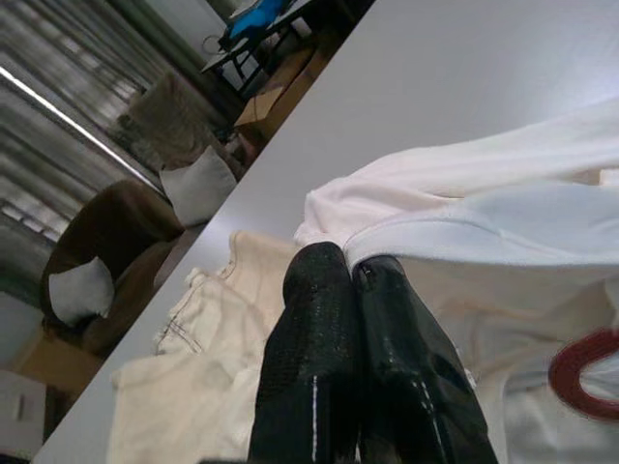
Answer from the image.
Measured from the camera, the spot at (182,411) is 32 centimeters away.
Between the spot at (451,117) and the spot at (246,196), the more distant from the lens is the spot at (246,196).
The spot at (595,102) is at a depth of 28 centimeters.
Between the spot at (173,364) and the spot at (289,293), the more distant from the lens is the spot at (173,364).
